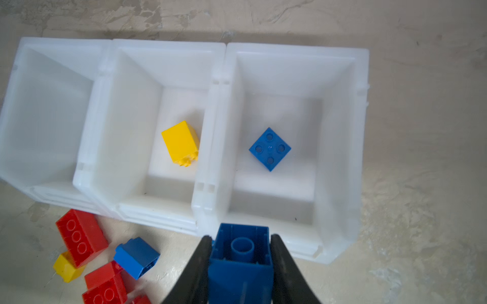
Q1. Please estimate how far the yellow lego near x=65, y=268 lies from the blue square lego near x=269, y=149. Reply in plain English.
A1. The distance separating the yellow lego near x=65, y=268 and the blue square lego near x=269, y=149 is roughly 0.304 meters.

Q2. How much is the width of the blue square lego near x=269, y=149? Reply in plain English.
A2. Width-wise, the blue square lego near x=269, y=149 comes in at 0.032 meters.

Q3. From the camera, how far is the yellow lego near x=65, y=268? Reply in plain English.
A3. The camera sees the yellow lego near x=65, y=268 at a depth of 0.225 meters.

